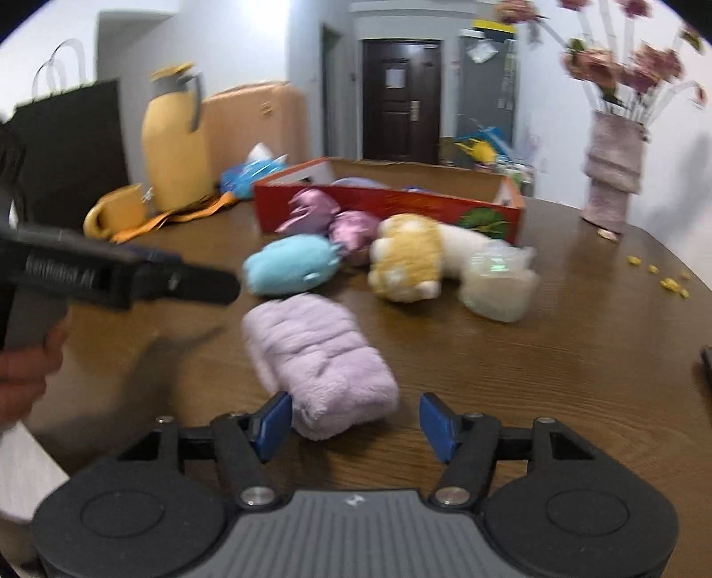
sensor-to-folded lilac towel @ [319, 361] distance (centimeters): 15
farther one between the spot at [139, 370] and the spot at [415, 86]: spot at [415, 86]
the spot at [459, 399] camera depth (centimeters): 19
camera range to the spot at [464, 154] (centimeters): 265
farther item, the spot at [341, 371] vs the spot at [353, 311]: spot at [353, 311]
